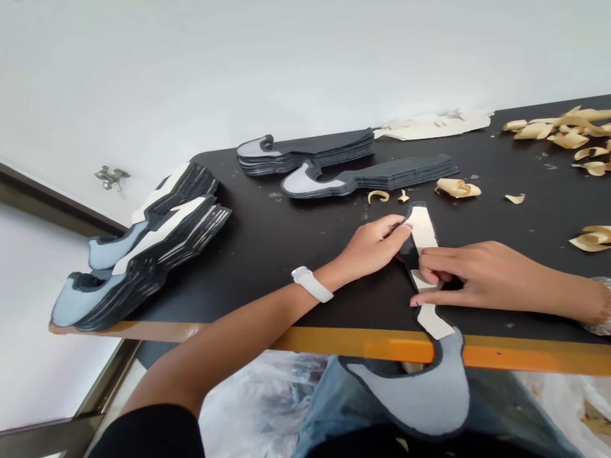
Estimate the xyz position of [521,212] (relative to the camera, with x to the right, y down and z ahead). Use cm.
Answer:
(29.7, -3.1, 31.6)

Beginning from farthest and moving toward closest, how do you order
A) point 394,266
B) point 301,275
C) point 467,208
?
1. point 467,208
2. point 394,266
3. point 301,275

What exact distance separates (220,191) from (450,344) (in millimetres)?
536

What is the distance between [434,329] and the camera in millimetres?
240

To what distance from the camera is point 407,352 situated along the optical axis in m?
0.24

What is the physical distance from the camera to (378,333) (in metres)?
0.26

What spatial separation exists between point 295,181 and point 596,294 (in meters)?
0.40

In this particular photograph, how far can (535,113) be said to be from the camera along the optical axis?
460 mm

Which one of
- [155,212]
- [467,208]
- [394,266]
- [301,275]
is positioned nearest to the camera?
[301,275]

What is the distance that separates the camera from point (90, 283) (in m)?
0.38

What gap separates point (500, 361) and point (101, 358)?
6.170 ft

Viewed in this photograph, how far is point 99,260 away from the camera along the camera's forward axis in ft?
1.25

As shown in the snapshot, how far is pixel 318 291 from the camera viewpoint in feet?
0.84

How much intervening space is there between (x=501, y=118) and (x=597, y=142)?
0.17 m

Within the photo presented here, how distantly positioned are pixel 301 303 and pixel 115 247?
0.33 metres

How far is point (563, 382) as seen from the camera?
1.987 feet

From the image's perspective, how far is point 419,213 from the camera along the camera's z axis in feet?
0.98

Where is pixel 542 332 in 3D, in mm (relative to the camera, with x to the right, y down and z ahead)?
(223, 128, 224)

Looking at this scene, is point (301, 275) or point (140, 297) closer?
point (301, 275)

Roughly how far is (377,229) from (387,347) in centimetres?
16.0

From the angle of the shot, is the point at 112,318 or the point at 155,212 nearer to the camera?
the point at 112,318

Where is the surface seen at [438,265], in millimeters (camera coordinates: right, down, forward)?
(138, 49, 244)
